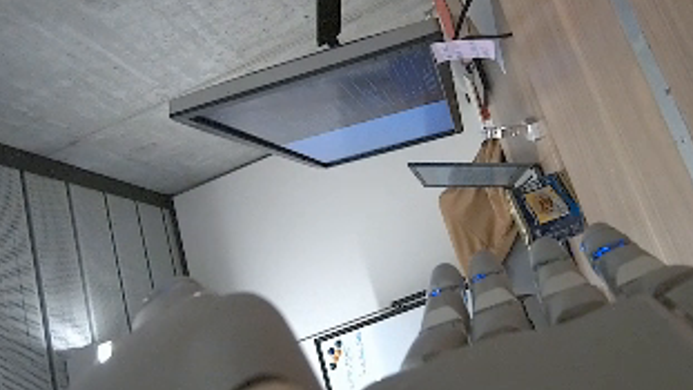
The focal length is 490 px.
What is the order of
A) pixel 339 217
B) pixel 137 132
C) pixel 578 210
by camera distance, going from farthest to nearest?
pixel 339 217, pixel 137 132, pixel 578 210

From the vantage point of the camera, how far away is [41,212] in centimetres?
189.8

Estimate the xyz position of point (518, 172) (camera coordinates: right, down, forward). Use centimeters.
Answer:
(31.9, -3.7, 88.7)

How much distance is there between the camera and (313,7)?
5.357 feet

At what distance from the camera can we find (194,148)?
228.7 centimetres

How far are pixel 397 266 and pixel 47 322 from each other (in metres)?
1.352

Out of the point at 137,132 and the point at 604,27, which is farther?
the point at 137,132

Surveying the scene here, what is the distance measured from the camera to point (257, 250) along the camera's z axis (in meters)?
2.478

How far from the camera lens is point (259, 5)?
5.111 feet

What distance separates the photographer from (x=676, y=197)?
11.18 inches

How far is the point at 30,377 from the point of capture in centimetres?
162.4

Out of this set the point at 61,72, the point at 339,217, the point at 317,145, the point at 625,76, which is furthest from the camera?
the point at 339,217

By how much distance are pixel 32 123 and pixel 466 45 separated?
5.549 ft

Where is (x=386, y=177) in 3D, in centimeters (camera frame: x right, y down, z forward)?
(20.1, -7.5, 235.0)

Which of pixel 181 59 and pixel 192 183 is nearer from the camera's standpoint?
pixel 181 59

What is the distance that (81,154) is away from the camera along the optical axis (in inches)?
81.20

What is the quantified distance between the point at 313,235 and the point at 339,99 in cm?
168.8

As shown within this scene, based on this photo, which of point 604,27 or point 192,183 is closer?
point 604,27

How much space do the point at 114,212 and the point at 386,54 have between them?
195.1 cm

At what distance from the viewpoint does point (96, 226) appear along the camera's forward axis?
2.115 metres

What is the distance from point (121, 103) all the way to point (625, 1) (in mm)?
1831

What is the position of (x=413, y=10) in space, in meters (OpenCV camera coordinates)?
(0.249, -0.612, 1.787)

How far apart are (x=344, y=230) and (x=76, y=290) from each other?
3.608 feet
